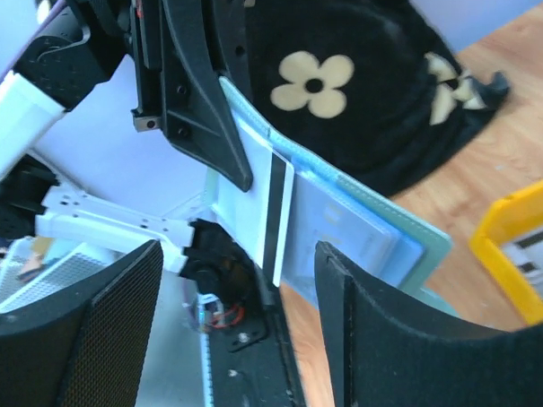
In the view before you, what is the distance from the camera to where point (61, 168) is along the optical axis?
0.768 meters

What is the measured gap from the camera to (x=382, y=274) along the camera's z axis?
179 millimetres

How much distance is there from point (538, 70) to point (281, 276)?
60.8 centimetres

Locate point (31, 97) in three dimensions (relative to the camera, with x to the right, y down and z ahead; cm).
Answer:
(-21.6, -9.6, 33.5)

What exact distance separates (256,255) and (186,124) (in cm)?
10.0

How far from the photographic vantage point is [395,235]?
0.556 feet

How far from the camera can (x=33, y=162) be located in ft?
1.584

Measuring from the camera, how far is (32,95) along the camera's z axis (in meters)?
0.334

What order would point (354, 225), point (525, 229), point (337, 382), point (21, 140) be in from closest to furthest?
point (337, 382) → point (354, 225) → point (21, 140) → point (525, 229)

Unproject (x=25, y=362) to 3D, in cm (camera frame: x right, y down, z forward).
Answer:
(-3.8, 2.5, 5.8)

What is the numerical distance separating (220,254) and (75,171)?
17.01 inches

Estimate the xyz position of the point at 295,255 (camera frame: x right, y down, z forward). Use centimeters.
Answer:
(1.3, 2.9, 21.8)

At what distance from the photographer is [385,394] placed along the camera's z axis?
0.071m

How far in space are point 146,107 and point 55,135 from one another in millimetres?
579

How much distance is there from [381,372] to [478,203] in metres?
0.518

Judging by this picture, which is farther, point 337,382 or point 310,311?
point 310,311

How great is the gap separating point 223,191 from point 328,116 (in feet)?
1.024

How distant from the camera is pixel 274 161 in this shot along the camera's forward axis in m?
0.201

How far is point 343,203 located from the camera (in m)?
0.178

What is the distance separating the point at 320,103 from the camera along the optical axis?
522 millimetres

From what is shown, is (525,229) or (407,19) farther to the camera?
(407,19)

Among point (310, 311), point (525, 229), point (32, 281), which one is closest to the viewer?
point (525, 229)
